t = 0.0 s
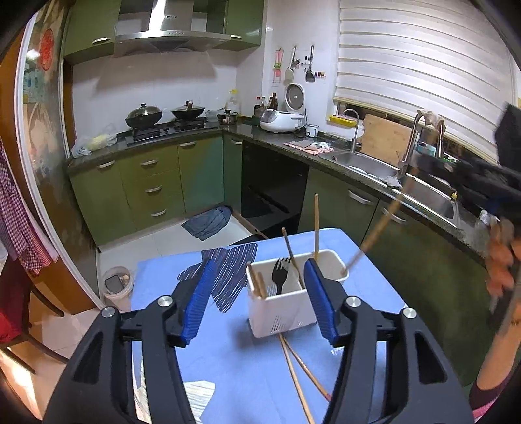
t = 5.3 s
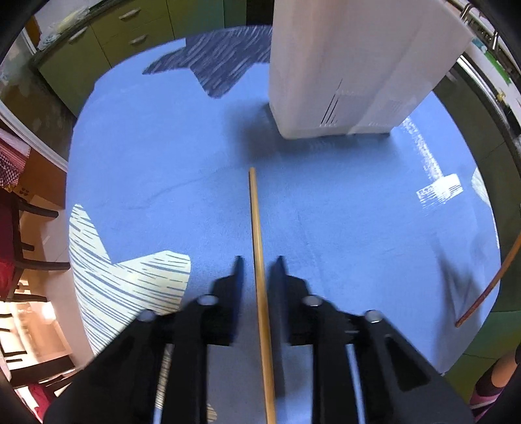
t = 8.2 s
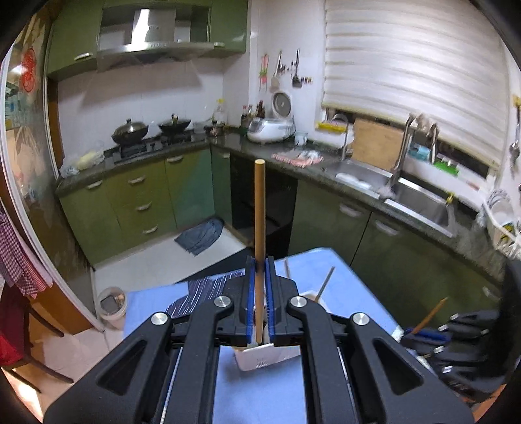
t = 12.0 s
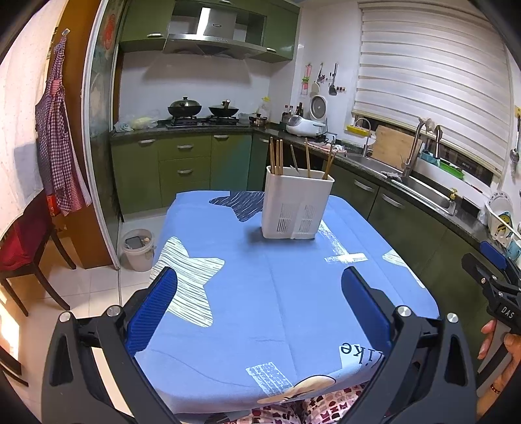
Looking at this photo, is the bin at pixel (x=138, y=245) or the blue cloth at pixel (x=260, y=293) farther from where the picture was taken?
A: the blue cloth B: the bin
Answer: B: the bin
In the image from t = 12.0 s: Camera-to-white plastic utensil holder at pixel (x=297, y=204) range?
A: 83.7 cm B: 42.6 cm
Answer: B: 42.6 cm
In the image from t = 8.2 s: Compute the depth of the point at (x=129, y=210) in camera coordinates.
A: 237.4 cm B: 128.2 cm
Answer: B: 128.2 cm
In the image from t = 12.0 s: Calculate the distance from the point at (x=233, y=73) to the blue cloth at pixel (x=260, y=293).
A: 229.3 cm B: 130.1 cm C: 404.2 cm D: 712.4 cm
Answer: A: 229.3 cm
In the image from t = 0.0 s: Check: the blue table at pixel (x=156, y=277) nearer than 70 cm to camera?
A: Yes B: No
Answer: A: Yes
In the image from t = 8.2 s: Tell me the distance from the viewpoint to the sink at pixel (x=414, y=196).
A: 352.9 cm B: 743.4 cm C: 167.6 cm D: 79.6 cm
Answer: D: 79.6 cm
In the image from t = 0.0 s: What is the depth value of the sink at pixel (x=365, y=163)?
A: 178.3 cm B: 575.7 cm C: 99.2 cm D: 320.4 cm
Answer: C: 99.2 cm
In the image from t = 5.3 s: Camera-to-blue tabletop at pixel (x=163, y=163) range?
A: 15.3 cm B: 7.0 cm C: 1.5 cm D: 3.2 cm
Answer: A: 15.3 cm
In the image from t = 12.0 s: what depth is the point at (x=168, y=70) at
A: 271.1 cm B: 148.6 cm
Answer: B: 148.6 cm
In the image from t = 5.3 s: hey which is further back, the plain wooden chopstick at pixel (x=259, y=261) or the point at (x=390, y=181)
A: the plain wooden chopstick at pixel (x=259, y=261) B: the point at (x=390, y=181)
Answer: B: the point at (x=390, y=181)
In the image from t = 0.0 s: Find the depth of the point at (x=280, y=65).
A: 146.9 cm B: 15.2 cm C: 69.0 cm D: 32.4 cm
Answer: A: 146.9 cm
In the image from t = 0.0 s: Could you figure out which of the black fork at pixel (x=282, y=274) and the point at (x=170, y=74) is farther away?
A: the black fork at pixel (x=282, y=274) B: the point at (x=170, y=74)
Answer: B: the point at (x=170, y=74)
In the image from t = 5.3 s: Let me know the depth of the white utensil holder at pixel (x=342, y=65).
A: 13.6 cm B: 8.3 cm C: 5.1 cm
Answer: B: 8.3 cm
